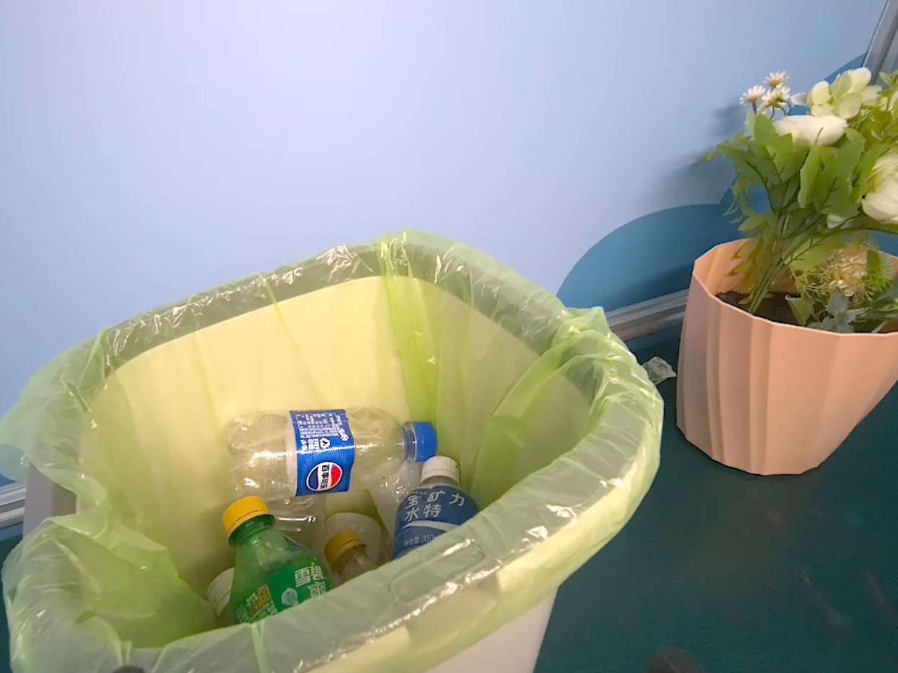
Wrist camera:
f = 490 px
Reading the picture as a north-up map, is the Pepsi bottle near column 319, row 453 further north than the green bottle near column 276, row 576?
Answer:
yes
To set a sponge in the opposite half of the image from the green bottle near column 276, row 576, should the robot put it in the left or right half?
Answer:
right
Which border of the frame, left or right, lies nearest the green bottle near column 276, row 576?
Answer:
left
